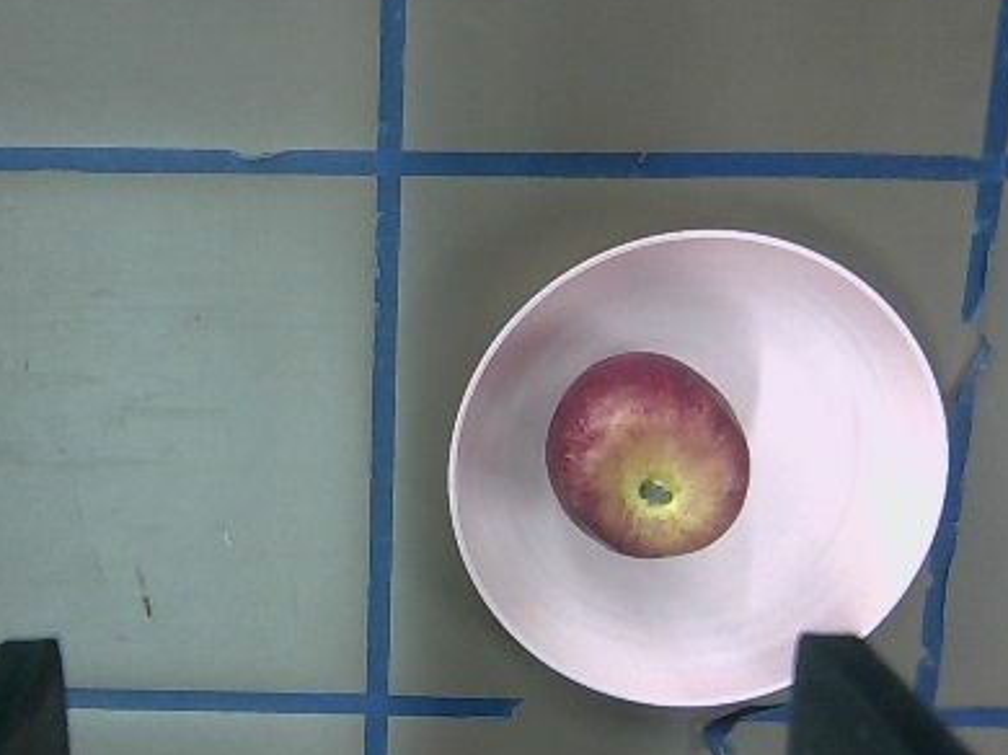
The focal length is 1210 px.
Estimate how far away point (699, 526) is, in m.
0.437
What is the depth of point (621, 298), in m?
0.483
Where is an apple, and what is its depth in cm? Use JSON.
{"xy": [647, 446], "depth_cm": 43.3}
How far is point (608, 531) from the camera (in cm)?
44.3
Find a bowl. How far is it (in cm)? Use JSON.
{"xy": [820, 368], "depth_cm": 49.1}
